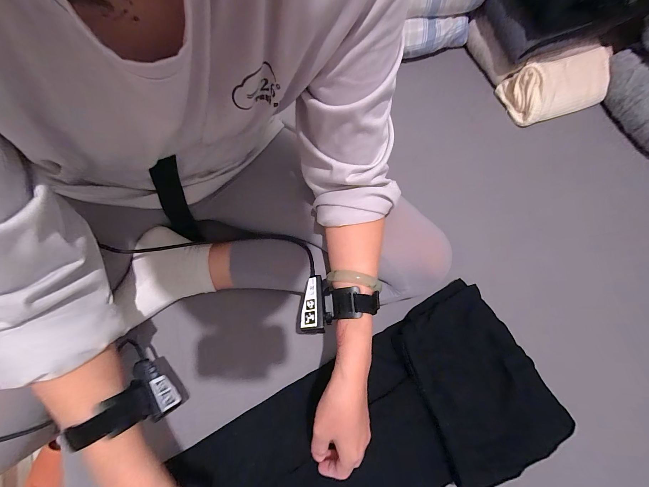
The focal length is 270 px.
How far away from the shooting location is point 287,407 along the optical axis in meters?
0.398

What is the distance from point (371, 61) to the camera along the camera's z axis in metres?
0.231

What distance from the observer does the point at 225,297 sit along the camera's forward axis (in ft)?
1.487

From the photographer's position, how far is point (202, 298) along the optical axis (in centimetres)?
44.7

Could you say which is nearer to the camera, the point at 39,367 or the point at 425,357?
the point at 39,367

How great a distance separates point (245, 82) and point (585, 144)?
0.921m

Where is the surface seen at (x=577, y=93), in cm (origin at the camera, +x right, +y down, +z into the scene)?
(58.9, -34.9, 63.7)

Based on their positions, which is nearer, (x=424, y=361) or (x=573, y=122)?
(x=424, y=361)

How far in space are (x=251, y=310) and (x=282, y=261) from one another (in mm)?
103

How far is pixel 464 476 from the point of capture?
1.141 ft

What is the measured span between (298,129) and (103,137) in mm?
188

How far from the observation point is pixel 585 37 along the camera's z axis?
24.18 inches

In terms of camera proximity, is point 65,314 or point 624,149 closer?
point 65,314

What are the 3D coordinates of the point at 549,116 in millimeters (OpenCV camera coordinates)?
(524, -294, 637)

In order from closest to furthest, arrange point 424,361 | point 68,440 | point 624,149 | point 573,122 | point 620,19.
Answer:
point 68,440 → point 424,361 → point 620,19 → point 624,149 → point 573,122

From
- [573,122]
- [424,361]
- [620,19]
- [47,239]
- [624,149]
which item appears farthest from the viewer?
[573,122]

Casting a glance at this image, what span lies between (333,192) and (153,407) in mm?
325

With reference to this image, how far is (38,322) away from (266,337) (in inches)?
9.99

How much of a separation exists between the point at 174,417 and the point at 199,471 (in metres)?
0.073

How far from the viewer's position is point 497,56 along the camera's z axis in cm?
64.9

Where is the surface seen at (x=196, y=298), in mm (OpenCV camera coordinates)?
(-208, 90, 445)

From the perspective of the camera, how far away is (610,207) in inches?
27.69

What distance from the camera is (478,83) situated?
708 mm
